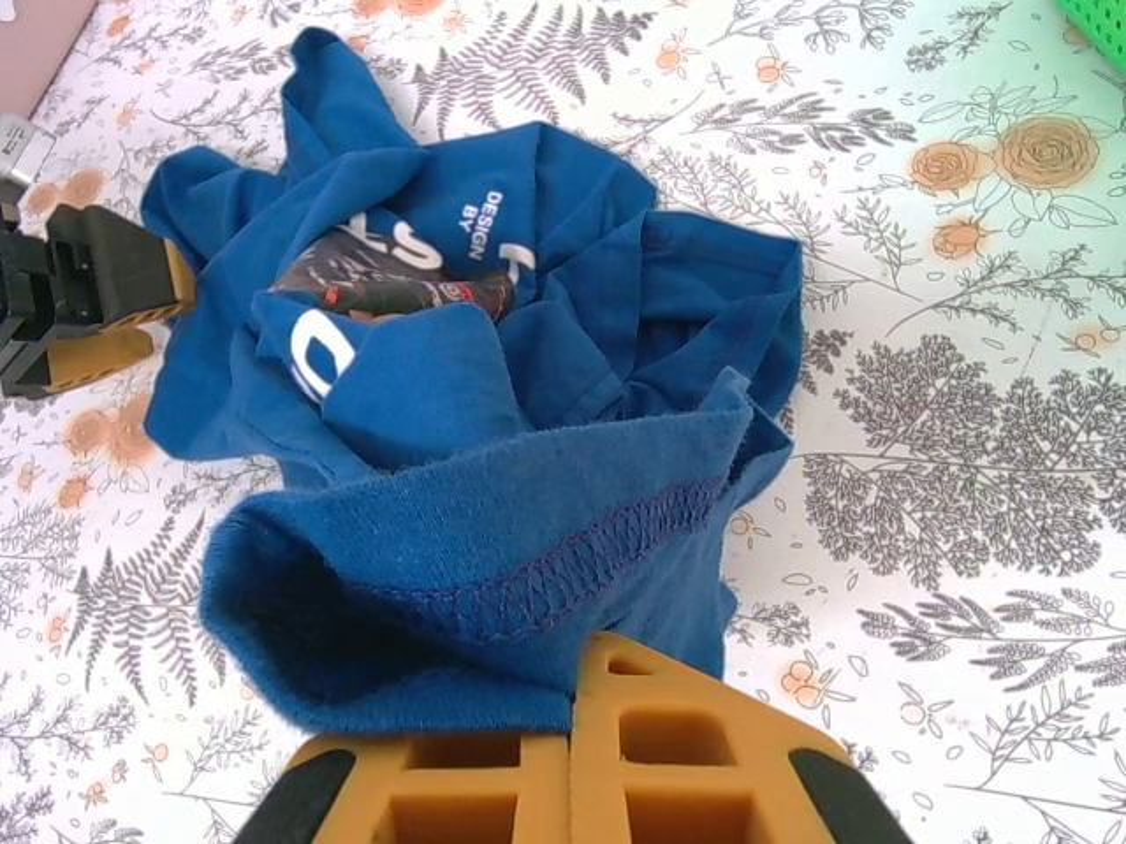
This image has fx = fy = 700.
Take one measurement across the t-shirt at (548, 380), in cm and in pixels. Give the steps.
Real size ≈ 31.7 cm
Edges: (157, 380), (794, 380)
Size in pixels = 794 - 157 = 637 px
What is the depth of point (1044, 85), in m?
0.318
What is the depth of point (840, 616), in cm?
27.6
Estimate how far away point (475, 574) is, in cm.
7.0
